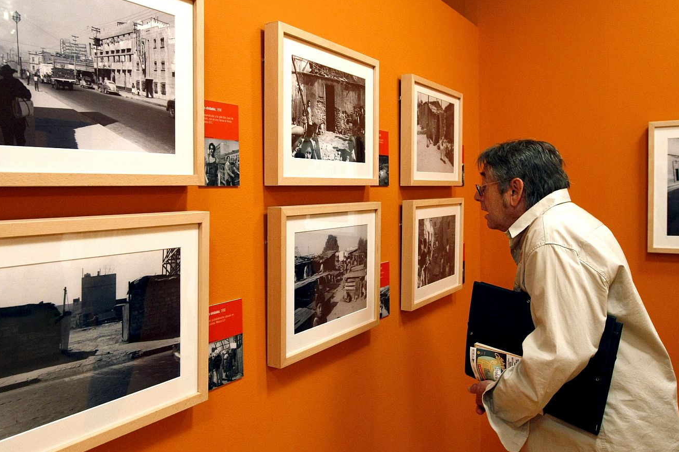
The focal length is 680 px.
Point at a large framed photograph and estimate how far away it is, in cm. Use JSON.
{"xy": [317, 111], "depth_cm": 171.6}
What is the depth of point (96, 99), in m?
1.203
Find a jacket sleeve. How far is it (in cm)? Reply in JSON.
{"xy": [553, 333], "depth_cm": 158.2}
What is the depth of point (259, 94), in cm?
158.8
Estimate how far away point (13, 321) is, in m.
1.104
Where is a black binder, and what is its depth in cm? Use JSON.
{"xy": [509, 335], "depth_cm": 176.1}
